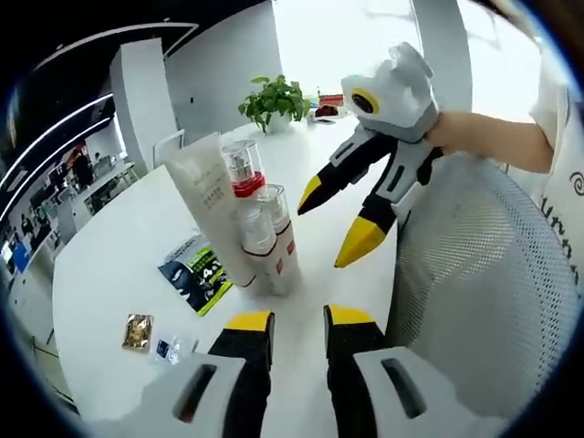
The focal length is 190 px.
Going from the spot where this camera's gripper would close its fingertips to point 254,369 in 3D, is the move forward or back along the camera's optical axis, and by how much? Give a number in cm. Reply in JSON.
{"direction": "back", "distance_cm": 7.2}

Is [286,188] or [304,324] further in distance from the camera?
[286,188]

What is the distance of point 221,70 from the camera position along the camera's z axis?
82.17 inches

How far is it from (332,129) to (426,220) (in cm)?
85.4

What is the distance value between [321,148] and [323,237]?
18.51 inches

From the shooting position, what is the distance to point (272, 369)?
5.92 inches

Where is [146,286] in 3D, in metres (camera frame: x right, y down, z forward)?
(-0.256, 0.115, 0.241)

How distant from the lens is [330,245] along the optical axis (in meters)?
0.284

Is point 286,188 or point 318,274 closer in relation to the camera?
point 318,274

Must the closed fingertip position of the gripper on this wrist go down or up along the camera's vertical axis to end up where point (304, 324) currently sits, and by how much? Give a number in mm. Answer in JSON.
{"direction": "down", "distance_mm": 67}

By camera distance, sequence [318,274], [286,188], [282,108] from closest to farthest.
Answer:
[318,274], [286,188], [282,108]

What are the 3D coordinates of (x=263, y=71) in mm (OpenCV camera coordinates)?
(-444, -1976, 2016)

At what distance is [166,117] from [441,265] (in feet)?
10.736

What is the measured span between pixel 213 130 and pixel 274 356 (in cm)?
335.9

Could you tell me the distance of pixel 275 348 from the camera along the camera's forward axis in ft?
0.559

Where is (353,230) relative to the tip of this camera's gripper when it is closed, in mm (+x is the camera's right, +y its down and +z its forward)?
(49, -41, 29)

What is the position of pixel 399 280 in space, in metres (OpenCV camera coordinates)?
(0.143, 0.086, 0.230)

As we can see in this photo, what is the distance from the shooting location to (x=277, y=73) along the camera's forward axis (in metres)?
1.999

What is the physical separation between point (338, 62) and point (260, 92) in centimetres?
164.3

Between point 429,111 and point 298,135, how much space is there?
2.690ft

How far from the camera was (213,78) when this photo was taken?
7.181 feet

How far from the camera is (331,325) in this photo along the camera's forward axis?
0.082 meters

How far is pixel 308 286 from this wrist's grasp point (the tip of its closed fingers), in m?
0.114

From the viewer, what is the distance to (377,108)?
12.7cm

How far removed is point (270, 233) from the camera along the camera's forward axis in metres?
0.173

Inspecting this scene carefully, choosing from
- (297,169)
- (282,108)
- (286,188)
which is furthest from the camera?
(282,108)

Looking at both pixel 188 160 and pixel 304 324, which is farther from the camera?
pixel 304 324
